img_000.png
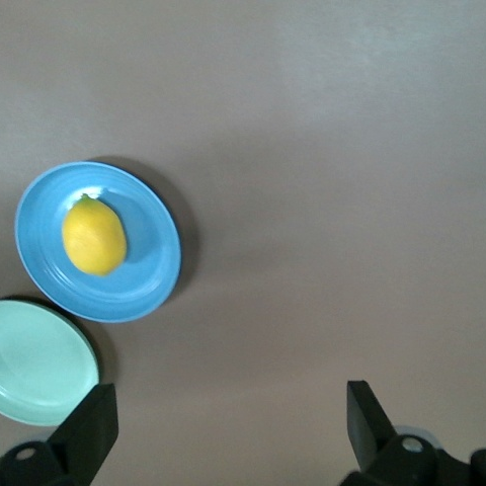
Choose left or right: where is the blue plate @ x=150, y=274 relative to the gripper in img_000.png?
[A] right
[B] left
[B]
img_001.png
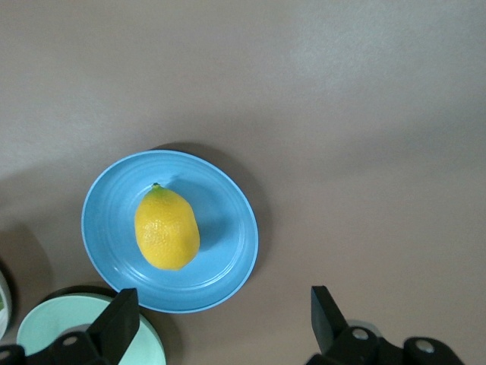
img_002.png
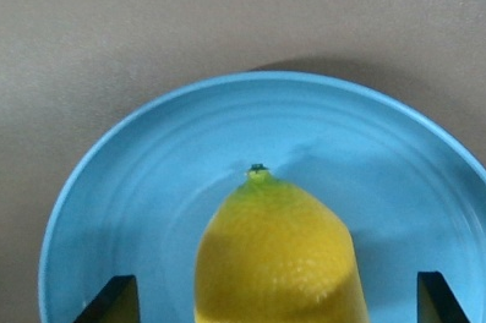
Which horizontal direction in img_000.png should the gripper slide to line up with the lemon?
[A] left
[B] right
[A]
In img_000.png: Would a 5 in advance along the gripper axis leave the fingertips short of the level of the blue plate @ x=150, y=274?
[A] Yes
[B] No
[A]
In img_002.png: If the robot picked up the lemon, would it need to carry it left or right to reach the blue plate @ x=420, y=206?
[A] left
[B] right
[B]
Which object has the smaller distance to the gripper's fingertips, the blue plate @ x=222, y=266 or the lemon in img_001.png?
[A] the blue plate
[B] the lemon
[B]
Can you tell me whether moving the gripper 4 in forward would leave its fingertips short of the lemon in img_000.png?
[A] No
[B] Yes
[B]
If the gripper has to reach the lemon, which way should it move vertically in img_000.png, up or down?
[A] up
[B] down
[A]
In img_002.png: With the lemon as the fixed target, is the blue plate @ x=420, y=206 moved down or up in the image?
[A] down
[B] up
[A]
